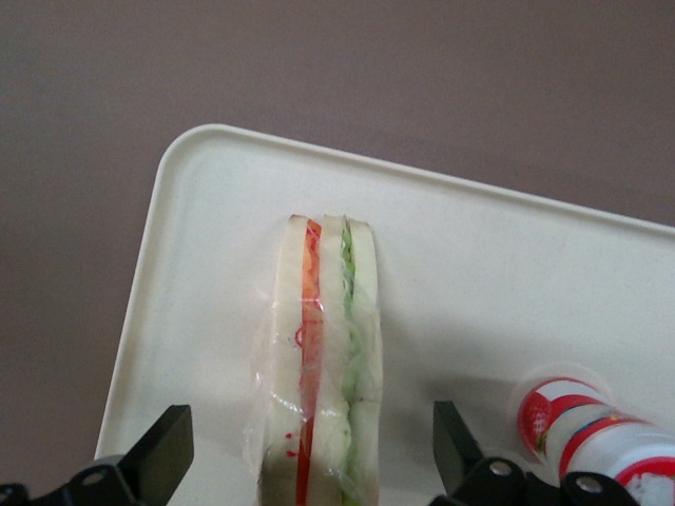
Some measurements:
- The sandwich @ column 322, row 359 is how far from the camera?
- 0.163 m.
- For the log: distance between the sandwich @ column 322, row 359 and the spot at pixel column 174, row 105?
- 0.181 m.
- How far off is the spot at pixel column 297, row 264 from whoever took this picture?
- 0.188 m.
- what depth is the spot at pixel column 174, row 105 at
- 0.245 m.
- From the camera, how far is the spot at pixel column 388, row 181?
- 0.232 m.
